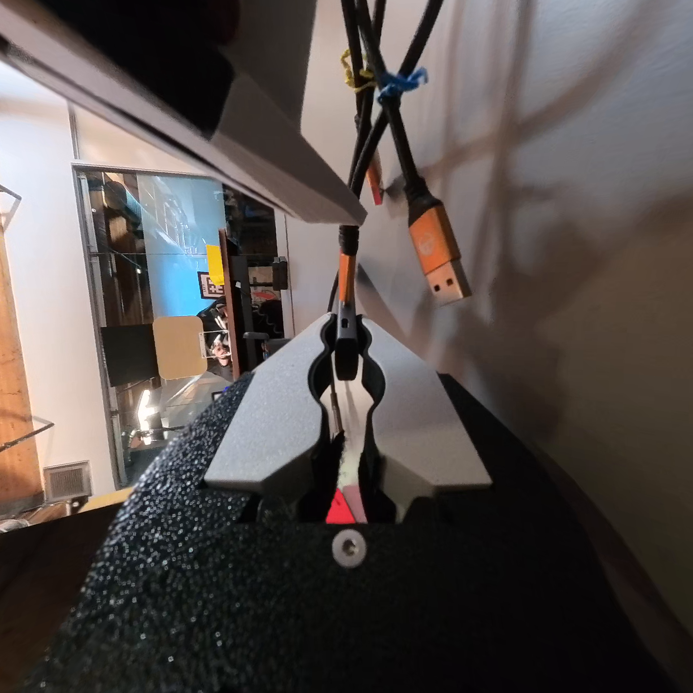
Depth-wise, which is further back, pixel (x=260, y=369) or pixel (x=96, y=143)?
(A) pixel (x=96, y=143)
(B) pixel (x=260, y=369)
(A) pixel (x=96, y=143)

Give me the range from the camera to the hub located at (x=345, y=348).
(A) 30.0 cm
(B) 18.4 cm
(C) 11.3 cm
(D) 48.8 cm
(C) 11.3 cm

Find the depth of pixel (x=557, y=455).
(A) 5.1 cm
(B) 8.2 cm
(C) 2.0 cm
(D) 3.2 cm
(B) 8.2 cm

Is pixel (x=299, y=341) out past 27 cm from the camera?
(A) No
(B) Yes
(A) No

Say the depth of pixel (x=349, y=243).
(A) 7.5 cm
(B) 11.9 cm
(B) 11.9 cm

